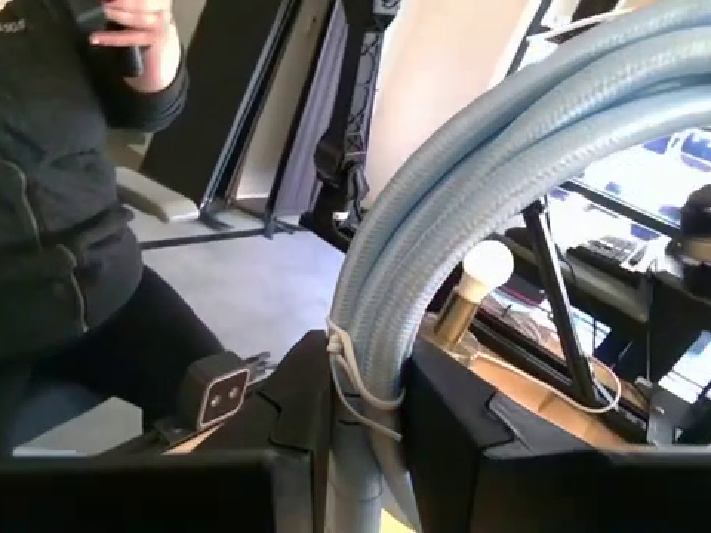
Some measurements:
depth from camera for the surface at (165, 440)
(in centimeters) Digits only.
34.5
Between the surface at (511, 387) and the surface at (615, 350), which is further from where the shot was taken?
surface at (615, 350)
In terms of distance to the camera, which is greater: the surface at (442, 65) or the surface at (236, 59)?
surface at (442, 65)
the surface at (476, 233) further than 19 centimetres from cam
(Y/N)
N
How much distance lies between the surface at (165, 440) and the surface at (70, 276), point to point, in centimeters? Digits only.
38.2
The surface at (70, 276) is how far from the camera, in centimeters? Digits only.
61.6
